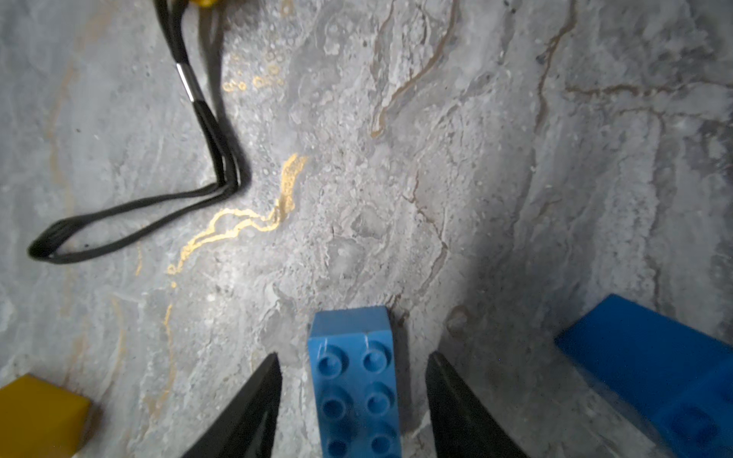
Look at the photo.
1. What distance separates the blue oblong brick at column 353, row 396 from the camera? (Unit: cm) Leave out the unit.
9.8
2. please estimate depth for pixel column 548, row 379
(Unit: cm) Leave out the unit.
11.8
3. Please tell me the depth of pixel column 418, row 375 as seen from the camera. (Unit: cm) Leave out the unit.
11.8
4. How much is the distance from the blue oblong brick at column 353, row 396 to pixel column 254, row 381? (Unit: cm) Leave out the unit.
3.9
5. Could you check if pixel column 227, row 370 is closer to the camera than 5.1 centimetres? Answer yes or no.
No.
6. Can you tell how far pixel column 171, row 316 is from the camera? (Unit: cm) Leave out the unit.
11.4
